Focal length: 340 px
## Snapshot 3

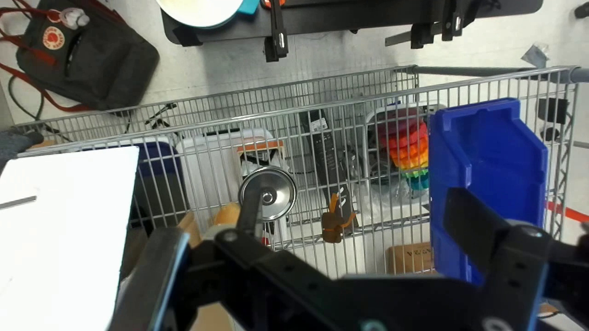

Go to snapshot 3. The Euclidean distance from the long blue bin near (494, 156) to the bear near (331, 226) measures 33.5 centimeters.
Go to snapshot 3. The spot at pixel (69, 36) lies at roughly 102.1 centimeters from the camera.
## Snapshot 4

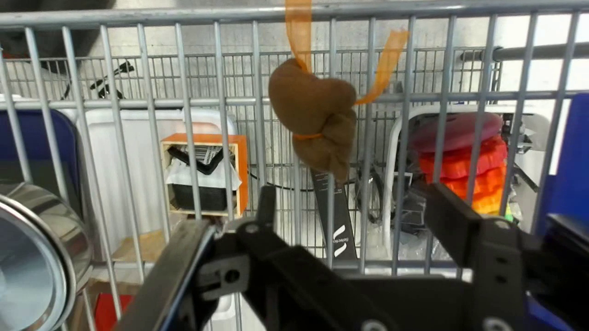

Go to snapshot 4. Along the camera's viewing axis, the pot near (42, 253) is 18.3 centimeters out.
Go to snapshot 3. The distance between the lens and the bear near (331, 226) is 67.1 centimeters.
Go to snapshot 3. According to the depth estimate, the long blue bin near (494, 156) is 63.3 centimeters from the camera.
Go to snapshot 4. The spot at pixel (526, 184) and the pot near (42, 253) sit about 79.2 centimeters from each other.
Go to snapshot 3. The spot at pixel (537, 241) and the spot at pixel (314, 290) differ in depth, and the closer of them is the spot at pixel (314, 290).
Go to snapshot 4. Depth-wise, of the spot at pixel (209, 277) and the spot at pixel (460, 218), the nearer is the spot at pixel (209, 277).
